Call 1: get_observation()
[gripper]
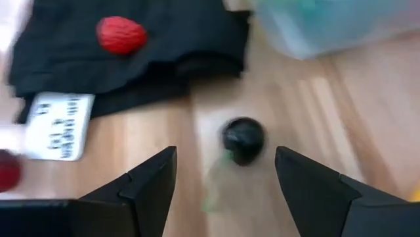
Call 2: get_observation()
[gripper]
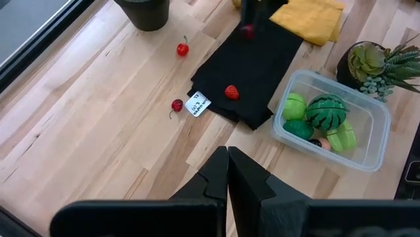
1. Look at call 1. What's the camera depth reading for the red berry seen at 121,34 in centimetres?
13.4 cm or so.
